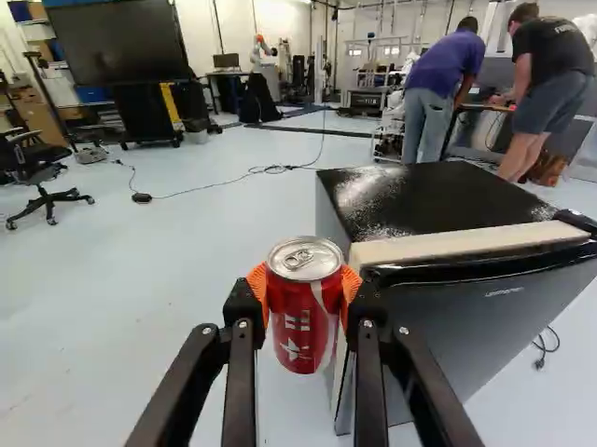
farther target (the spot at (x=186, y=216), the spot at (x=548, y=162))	spot at (x=548, y=162)
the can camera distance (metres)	0.16
